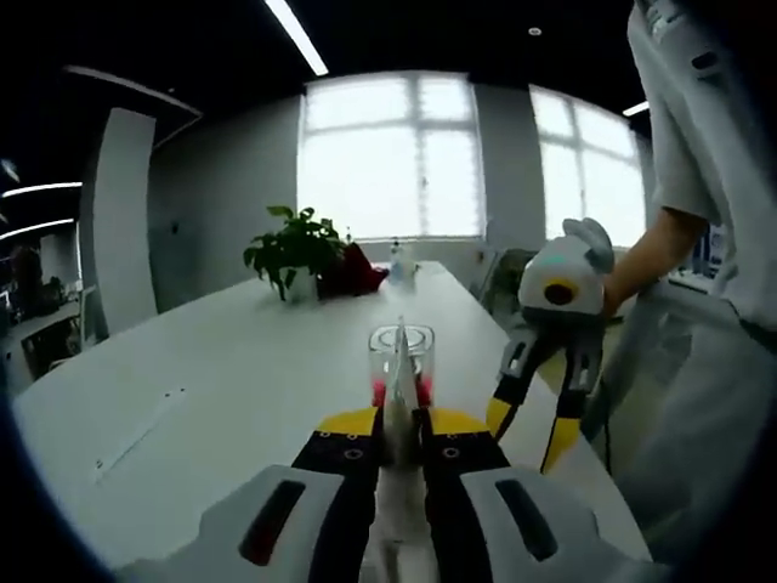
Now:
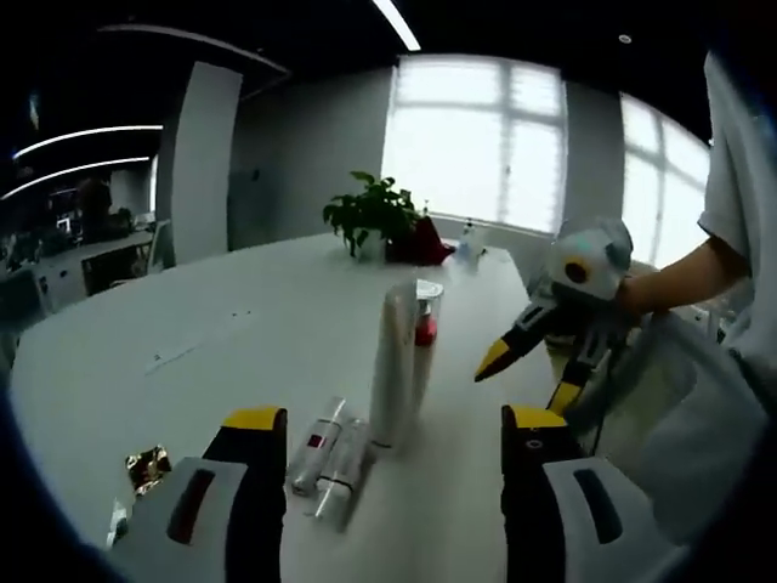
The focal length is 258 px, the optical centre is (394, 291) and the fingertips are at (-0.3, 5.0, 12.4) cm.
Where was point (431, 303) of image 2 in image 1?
[421, 357]
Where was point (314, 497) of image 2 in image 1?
out of view
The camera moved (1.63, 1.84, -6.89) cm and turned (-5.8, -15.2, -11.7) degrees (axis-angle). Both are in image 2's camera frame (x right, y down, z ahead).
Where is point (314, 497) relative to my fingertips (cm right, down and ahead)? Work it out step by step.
Same point in image 1: out of view, so can't triangulate
Depth by eye ≈ 15.4 cm
Right of the camera ≈ -6.5 cm
Down from the camera ≈ 16.9 cm
Offset = (right, down, depth) - fingertips = (-6.5, 16.9, 15.4) - (-0.3, 5.0, 12.4) = (-6.2, 11.9, 3.0) cm
If I closed now, would that point be between the fingertips? no
